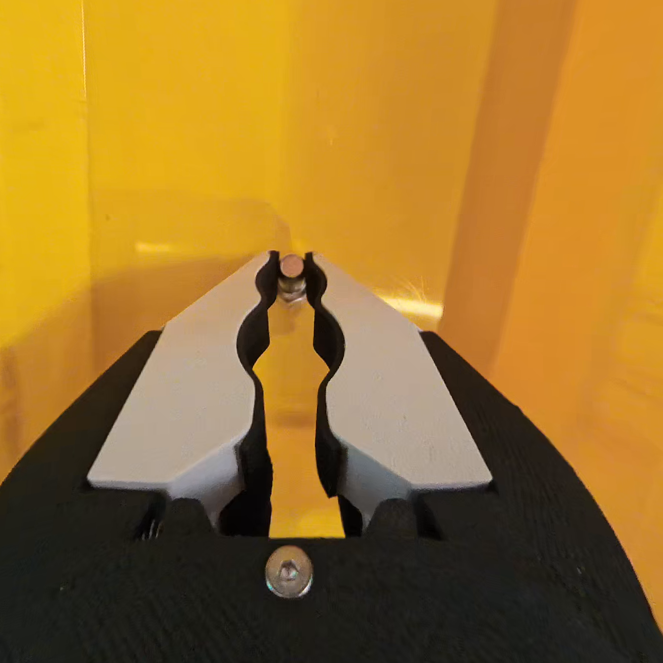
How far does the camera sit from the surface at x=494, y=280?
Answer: 194 mm
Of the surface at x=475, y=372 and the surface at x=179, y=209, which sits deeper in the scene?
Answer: the surface at x=179, y=209
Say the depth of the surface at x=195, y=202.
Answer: 155 mm
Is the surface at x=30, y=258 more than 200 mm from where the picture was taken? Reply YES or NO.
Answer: NO
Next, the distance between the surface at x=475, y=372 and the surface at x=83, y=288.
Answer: 144 mm
